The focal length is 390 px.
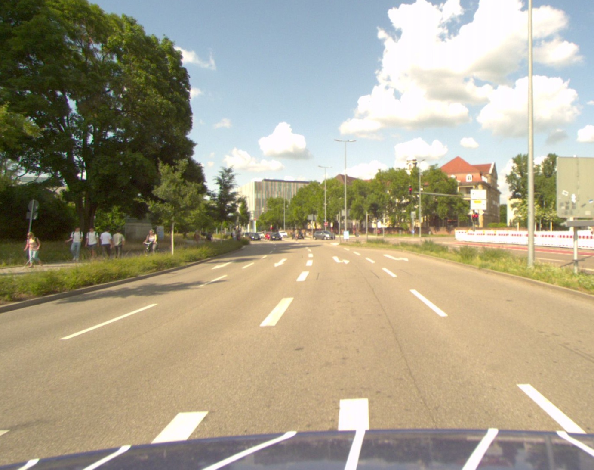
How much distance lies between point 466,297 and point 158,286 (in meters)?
10.1

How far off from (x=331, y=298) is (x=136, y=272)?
9.08 metres

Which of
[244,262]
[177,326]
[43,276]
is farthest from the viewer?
[244,262]

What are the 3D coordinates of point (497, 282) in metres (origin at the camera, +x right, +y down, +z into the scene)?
(5.67, 1.36, 10.28)

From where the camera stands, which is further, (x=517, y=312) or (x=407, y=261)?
(x=407, y=261)

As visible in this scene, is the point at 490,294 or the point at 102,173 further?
the point at 102,173

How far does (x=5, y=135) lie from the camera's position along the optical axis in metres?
9.58

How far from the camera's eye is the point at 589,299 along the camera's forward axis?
22.6ft

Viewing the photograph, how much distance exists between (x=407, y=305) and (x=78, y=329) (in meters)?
6.35

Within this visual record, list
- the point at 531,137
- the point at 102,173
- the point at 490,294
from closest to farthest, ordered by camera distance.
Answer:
the point at 490,294 < the point at 531,137 < the point at 102,173

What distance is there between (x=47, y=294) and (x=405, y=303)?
9209 millimetres

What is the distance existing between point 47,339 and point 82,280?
20.3 feet

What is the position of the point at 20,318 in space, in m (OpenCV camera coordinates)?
(-5.83, 1.80, 9.60)

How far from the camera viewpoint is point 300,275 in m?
15.2

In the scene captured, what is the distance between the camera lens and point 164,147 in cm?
3089

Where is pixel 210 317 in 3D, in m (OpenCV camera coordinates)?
(-1.69, 1.68, 8.40)

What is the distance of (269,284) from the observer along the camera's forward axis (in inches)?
514

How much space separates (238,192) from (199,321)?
25871 mm

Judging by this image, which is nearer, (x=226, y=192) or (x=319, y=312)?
(x=319, y=312)

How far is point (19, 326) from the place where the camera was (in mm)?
8675

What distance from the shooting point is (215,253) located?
2621 cm

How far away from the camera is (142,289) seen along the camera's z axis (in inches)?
523

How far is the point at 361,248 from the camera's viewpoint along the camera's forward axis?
1260 inches
